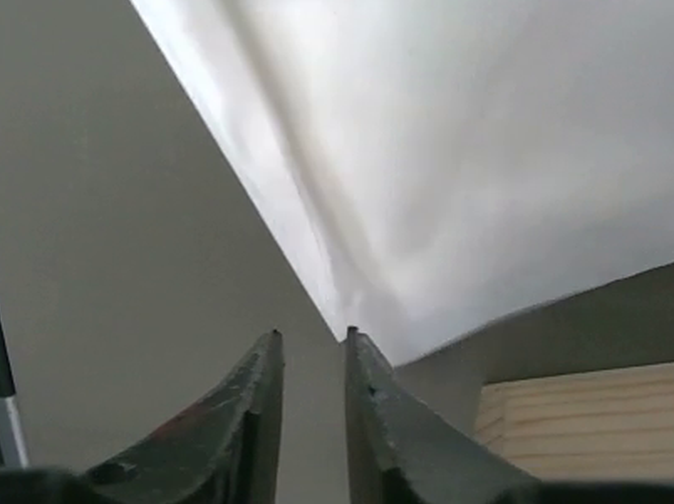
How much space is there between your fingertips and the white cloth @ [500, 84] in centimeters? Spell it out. eight centimetres
